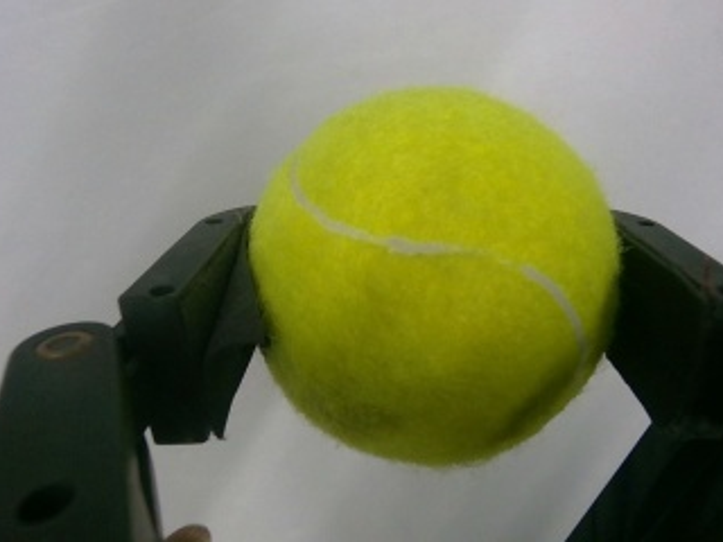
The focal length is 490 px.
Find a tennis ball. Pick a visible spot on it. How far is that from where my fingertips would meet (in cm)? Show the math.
Where the fingertips would meet: at (421, 250), depth: about 10.8 cm
Tennis ball: at (434, 247), depth: about 6.4 cm
Ahead = object depth - fingertip depth = 6.4 - 10.8 = -4.4 cm
Right of the fingertips: about 0.0 cm
Down from the fingertips: about 0.2 cm
Total distance = sqrt(ahead^2 + right^2 + down^2) = sqrt((-4.4)^2 + 0.0^2 + 0.2^2) = 4.4 cm
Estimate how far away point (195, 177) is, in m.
0.17
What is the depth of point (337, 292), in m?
0.07
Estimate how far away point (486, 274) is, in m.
0.07
